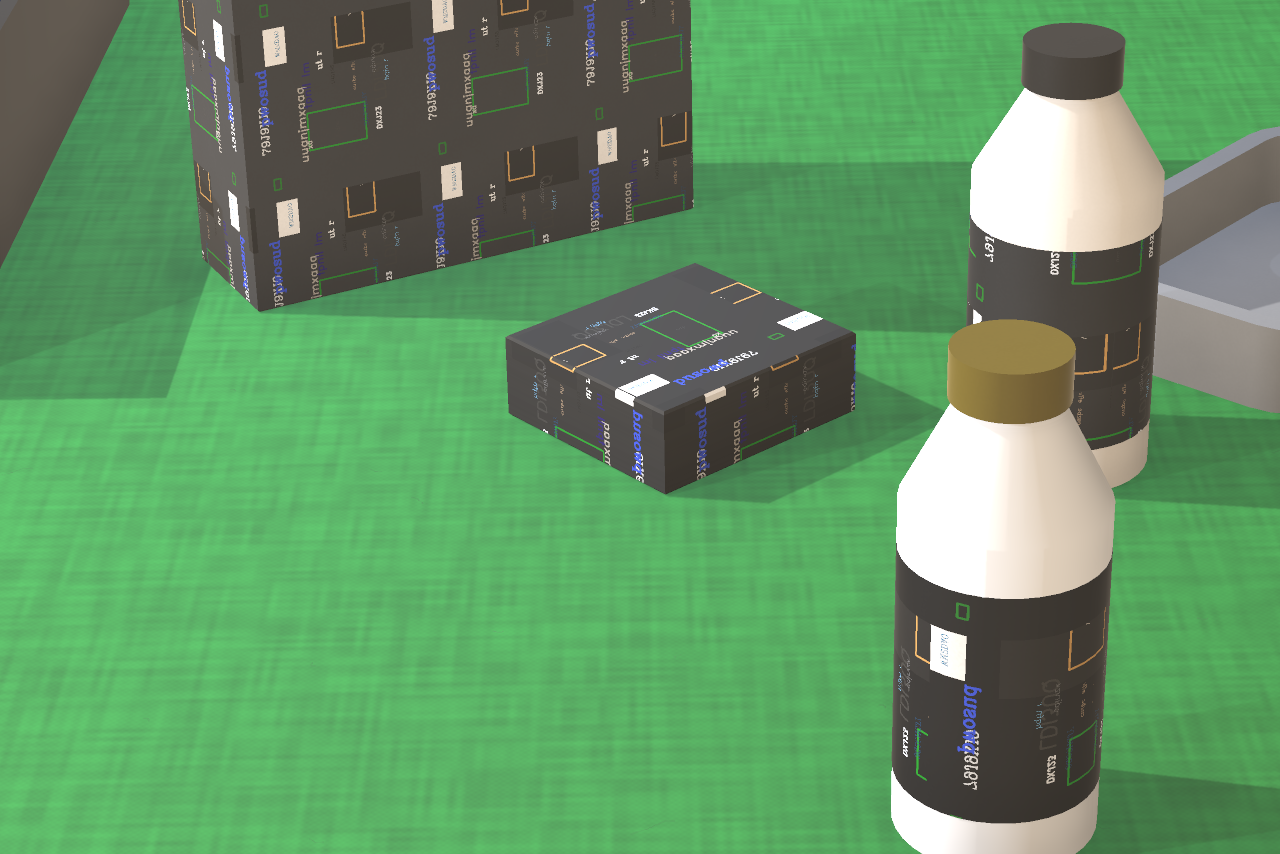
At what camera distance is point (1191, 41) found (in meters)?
1.28

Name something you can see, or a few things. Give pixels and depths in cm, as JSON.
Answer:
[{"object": "bottle", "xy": [1075, 231], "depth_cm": 89.2}]

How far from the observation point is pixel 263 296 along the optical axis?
1059mm

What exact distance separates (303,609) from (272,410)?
0.425 feet

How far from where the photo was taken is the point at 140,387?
1.01 metres

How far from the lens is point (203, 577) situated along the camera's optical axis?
0.90 m

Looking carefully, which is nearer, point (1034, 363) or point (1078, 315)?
point (1034, 363)

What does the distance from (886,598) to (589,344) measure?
14.5 cm

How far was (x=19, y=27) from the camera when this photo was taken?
1135 mm

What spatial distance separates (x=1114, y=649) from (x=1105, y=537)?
0.424 ft

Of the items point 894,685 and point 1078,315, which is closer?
point 894,685

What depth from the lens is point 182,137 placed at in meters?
1.21

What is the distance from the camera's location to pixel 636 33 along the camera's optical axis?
1.09 m

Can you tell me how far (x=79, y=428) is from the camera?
0.99 meters

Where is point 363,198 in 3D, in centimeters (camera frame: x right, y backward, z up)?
(-9.7, -106.3, 8.0)

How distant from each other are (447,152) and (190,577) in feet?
0.77

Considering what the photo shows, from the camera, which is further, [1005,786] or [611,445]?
[611,445]

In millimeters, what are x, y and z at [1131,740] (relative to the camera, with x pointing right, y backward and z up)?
(131, -811, -83)
